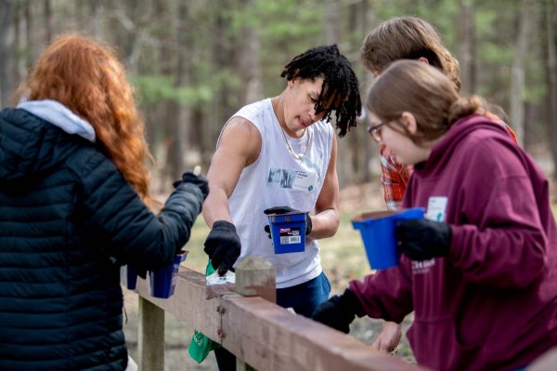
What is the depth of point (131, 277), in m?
3.277
